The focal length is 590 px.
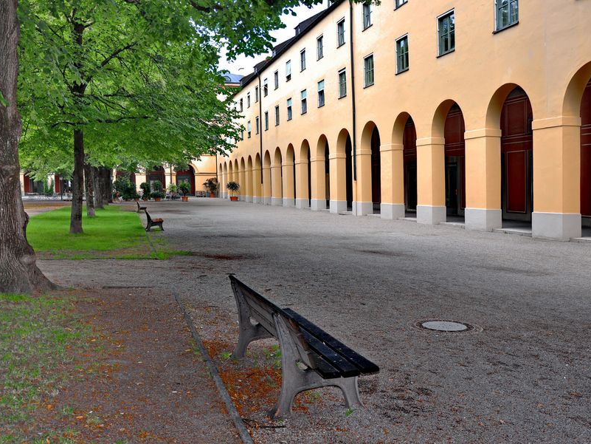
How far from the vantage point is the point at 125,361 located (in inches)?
201

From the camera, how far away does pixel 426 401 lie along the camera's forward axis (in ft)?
13.9

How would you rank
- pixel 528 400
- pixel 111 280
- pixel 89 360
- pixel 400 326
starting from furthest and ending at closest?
1. pixel 111 280
2. pixel 400 326
3. pixel 89 360
4. pixel 528 400

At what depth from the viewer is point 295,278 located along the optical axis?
389 inches

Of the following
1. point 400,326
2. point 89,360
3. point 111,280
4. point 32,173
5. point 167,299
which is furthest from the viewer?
point 32,173

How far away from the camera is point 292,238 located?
17.1 metres

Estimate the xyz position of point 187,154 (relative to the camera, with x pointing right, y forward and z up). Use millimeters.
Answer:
(-4577, 25300, 2886)

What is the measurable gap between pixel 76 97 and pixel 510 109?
49.1 ft

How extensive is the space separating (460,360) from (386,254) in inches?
309

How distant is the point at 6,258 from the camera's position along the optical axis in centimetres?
776

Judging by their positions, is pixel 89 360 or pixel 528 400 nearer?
pixel 528 400

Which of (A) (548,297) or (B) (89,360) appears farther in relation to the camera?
(A) (548,297)

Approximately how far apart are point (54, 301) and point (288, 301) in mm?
2930

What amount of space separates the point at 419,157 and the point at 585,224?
599 centimetres

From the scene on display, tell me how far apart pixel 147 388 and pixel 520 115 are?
64.9ft

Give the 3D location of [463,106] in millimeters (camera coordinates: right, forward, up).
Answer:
(5381, 18944, 3705)

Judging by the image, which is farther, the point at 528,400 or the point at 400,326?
the point at 400,326

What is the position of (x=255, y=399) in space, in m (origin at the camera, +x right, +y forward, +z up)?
(-0.29, 4.28, -1.27)

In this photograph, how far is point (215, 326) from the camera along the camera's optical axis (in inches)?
254

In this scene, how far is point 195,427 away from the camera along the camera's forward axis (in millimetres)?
3730

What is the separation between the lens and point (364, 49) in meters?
26.5

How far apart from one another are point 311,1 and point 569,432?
810 centimetres

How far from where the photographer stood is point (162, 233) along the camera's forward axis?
18.8 meters
